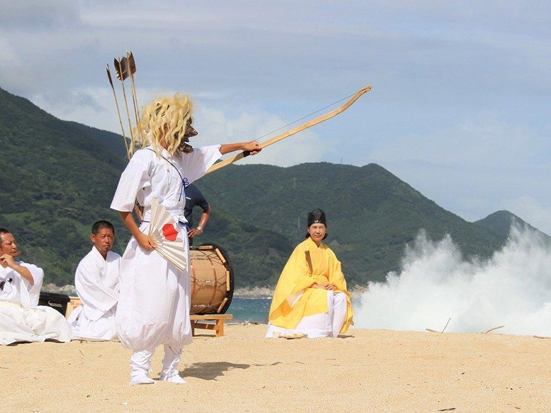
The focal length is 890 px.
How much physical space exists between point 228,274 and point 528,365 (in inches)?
180

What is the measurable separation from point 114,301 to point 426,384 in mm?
4658

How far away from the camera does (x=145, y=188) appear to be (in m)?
6.36

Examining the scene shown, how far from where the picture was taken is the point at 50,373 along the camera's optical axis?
7.16m

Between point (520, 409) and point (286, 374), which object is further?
point (286, 374)

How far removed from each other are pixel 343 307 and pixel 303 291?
515mm

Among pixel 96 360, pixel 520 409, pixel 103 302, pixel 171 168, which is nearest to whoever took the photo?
pixel 520 409

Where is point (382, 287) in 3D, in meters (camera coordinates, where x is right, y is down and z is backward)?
(4.40, 3.35, -36.63)

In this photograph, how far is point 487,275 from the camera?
4759 cm

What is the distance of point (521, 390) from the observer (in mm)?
6045

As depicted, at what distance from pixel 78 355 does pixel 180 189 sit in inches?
101

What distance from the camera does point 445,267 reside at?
240ft

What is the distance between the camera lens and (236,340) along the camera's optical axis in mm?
9792

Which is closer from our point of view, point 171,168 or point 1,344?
point 171,168

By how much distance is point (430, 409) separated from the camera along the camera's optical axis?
5.34 meters

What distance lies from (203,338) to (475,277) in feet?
130

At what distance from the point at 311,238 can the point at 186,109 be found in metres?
4.69

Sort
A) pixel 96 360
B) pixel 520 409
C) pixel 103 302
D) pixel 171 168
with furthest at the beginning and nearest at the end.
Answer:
pixel 103 302 > pixel 96 360 > pixel 171 168 > pixel 520 409

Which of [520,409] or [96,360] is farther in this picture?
[96,360]

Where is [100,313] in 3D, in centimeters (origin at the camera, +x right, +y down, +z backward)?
(-196, 120, -1001)

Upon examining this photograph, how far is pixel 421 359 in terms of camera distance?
7934 mm

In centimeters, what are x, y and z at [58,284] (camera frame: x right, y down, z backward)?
(-1723, 619, -7104)

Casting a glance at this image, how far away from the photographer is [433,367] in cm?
736
